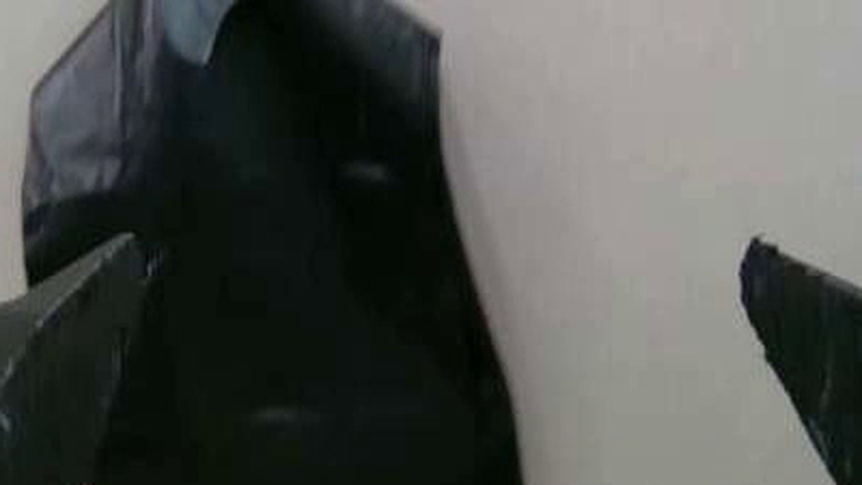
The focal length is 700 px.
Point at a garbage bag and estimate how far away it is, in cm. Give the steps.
Pixel: (311, 425)
Opposite edges: (24, 247), (443, 164)
Apparent span = sqrt((443 - 24)^2 + (247 - 164)^2) = 427 px
True span ≈ 28.4 cm
Distance = focal length * true span / apparent span = 700 * 28.4 / 427 = 46.6 cm
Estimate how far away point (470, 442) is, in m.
0.464
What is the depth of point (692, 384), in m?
0.516
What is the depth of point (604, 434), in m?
0.534
